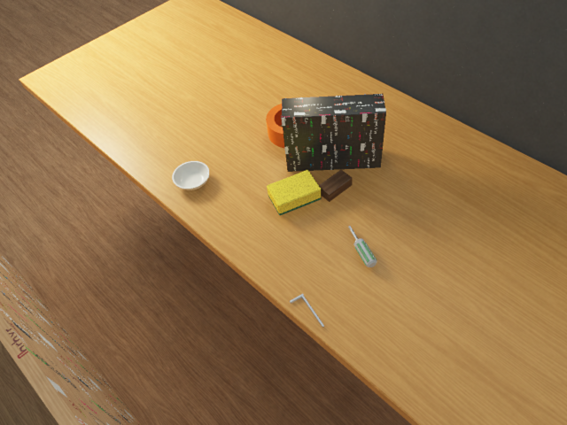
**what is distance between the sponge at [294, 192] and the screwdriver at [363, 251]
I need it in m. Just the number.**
0.202

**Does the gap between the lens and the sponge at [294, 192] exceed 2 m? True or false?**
false

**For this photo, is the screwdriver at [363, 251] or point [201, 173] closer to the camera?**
screwdriver at [363, 251]

